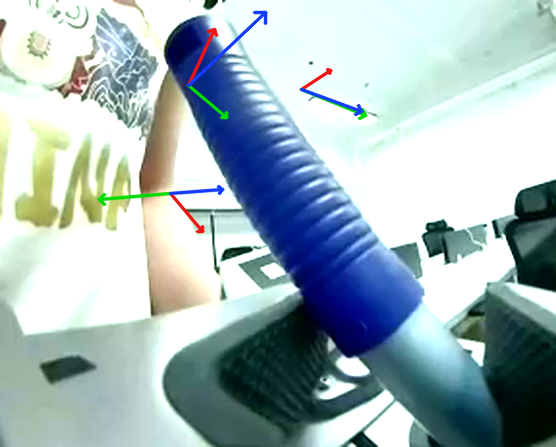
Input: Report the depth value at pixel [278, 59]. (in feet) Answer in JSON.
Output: {"estimate_ft": 11.4}
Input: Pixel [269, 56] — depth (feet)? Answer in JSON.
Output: {"estimate_ft": 11.3}
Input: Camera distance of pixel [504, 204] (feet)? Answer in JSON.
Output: {"estimate_ft": 10.6}
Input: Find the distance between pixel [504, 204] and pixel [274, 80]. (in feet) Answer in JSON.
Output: {"estimate_ft": 12.4}
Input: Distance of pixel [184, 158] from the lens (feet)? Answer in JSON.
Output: {"estimate_ft": 14.4}
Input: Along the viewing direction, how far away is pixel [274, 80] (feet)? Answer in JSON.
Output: {"estimate_ft": 12.9}
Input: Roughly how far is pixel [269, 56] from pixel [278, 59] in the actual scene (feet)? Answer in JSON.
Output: {"estimate_ft": 0.4}
